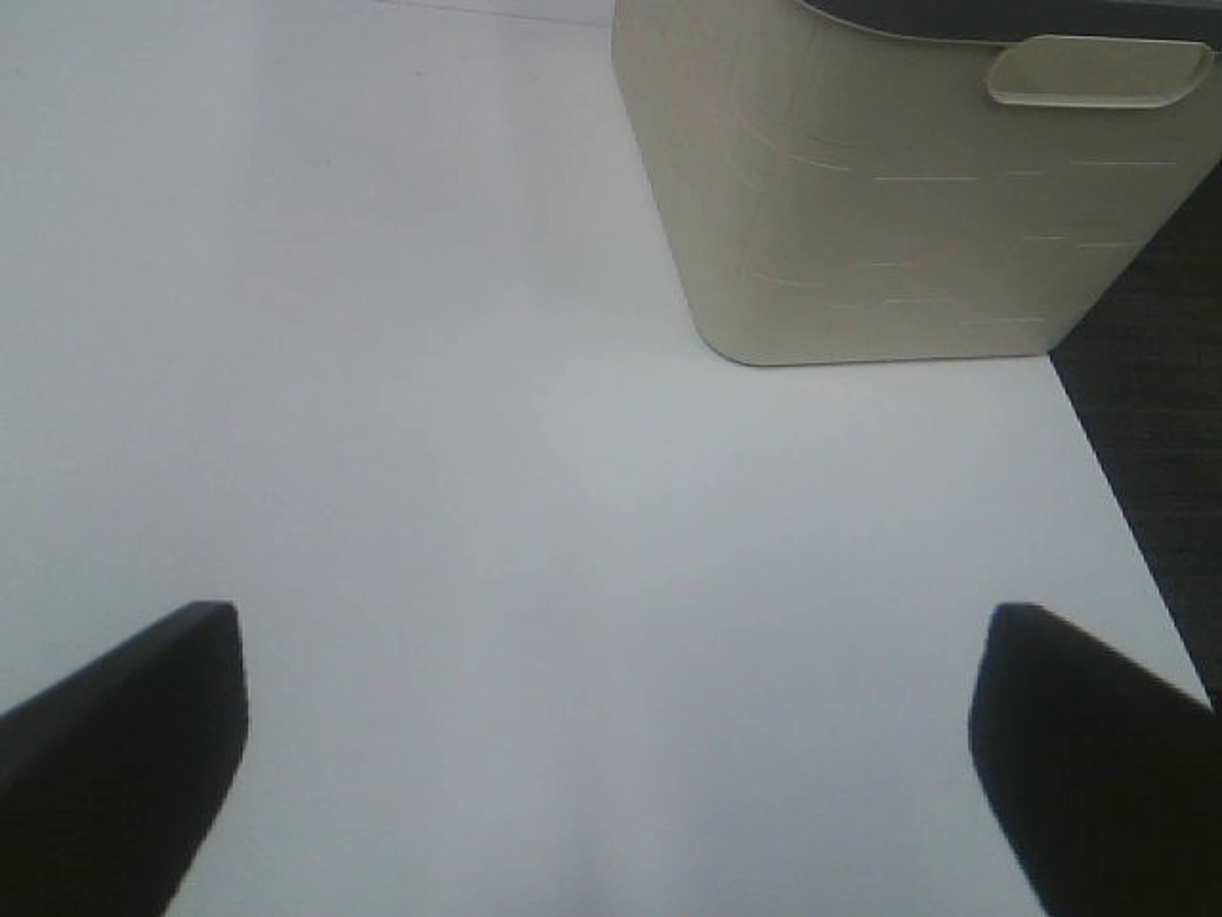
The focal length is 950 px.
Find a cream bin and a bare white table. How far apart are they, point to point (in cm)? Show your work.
Cream bin: pixel (879, 191), depth ≈ 40.6 cm
Bare white table: pixel (480, 480), depth ≈ 42.7 cm
Gap across the image ≈ 21.2 cm
Depth gap = 42.7 - 40.6 = 2.1 cm
Total distance = √(gap across the image² + depth gap²) = √(21.2² + 2.1²) = 21.3 cm
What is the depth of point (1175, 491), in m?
1.630
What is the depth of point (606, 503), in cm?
42.9
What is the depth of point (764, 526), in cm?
43.4
